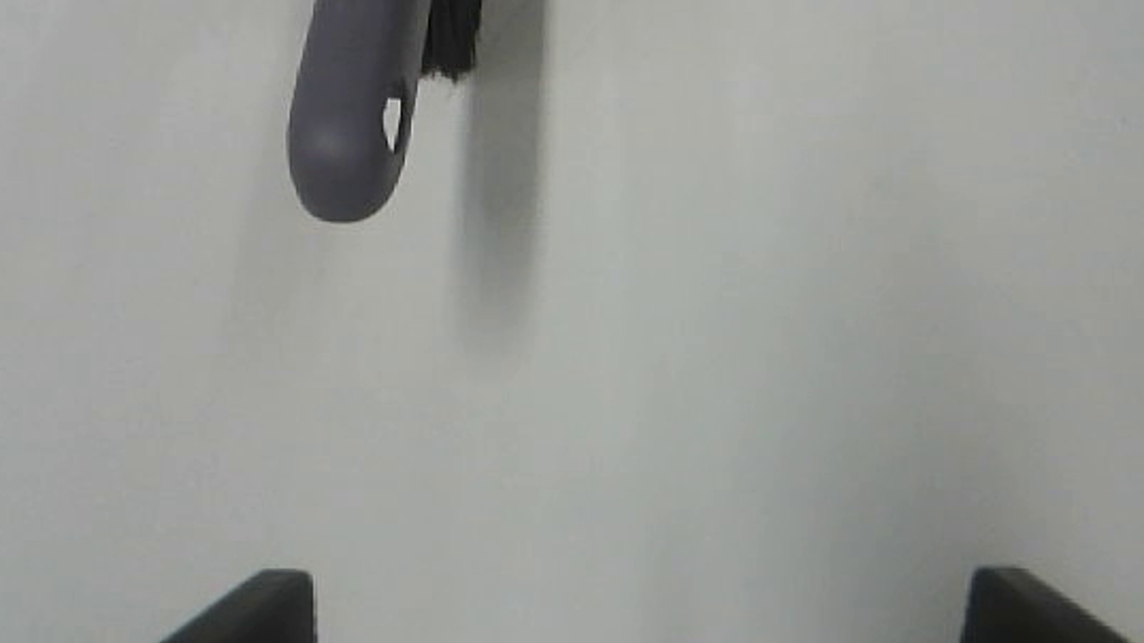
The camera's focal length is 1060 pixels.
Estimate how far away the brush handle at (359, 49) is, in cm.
27.7
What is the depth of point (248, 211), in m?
0.398
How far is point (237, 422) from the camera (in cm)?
36.6
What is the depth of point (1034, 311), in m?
0.420
